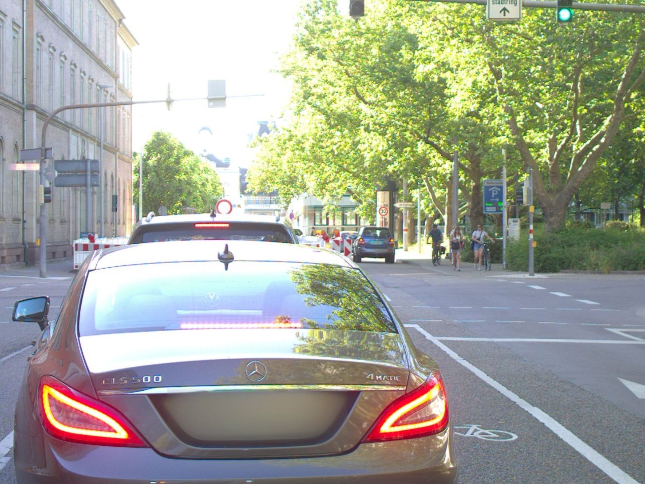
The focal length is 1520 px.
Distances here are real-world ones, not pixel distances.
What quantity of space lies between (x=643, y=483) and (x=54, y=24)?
2029 inches

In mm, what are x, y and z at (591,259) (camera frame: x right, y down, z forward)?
(8867, 584, 50401)

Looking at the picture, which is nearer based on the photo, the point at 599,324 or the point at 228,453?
the point at 228,453

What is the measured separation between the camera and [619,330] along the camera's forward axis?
2356cm

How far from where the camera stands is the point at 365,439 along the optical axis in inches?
225

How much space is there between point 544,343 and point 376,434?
1520 cm

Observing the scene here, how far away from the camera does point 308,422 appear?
5.74m

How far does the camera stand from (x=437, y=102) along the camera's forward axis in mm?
65750

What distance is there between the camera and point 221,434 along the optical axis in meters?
5.68

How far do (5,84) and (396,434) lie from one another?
150 feet

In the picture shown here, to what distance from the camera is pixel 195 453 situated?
5.66 meters

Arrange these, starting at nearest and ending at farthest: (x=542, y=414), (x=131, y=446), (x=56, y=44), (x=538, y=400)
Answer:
(x=131, y=446) → (x=542, y=414) → (x=538, y=400) → (x=56, y=44)

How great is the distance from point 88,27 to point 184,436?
213 feet

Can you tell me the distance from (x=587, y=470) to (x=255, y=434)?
443 cm

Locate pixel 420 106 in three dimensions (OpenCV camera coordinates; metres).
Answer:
(4.20, -5.81, 65.72)

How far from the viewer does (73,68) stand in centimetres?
6345

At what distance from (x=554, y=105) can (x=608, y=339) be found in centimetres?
3309

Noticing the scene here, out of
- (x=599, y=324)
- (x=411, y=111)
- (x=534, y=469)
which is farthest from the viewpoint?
(x=411, y=111)

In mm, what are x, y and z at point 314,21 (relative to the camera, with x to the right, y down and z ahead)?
(-344, -10232, 71125)

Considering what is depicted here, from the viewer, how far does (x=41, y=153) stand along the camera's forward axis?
1904 inches

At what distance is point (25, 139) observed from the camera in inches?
2113

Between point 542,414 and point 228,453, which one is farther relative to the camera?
point 542,414

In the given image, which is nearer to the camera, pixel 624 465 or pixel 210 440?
pixel 210 440
